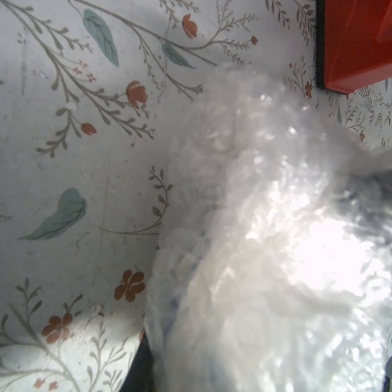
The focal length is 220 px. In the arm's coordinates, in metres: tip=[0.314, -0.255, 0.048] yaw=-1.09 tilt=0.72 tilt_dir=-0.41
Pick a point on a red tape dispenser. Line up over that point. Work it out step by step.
Red tape dispenser: pixel (364, 44)
Spot straight below the gripper: (142, 291)
Offset right in the picture ≈ 0.177 m
Offset up in the picture ≈ 0.160 m
Picture right, in the arm's axes = (cos(yaw), sin(yaw)) = (cos(-1.09), sin(-1.09)) = (0.462, -0.887)
Picture up, in the arm's axes = (-sin(yaw), cos(yaw)) = (0.887, 0.462)
Move = offset right × picture right + offset up × picture up = 0.177 × (0.462, -0.887) + 0.160 × (0.887, 0.462) = (0.224, -0.083) m
Goal = tip + move = (0.314, -0.255) + (0.224, -0.083) = (0.538, -0.338) m
Distance to move = √(0.224² + (-0.083)²) = 0.239 m
Lined up before the move (within 0.02 m)? 0.239 ≥ 0.02, so no
